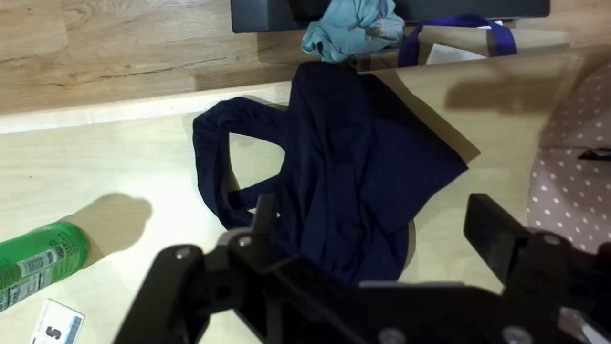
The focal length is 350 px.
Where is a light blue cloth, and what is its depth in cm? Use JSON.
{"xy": [356, 30], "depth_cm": 61.5}
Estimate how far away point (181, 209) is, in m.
0.425
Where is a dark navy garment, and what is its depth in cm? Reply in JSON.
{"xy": [333, 167], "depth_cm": 34.3}
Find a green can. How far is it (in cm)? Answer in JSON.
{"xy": [43, 258], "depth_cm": 36.1}
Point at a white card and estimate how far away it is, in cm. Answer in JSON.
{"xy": [57, 325], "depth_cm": 44.8}
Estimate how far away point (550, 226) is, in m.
0.360
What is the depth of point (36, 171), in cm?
43.6
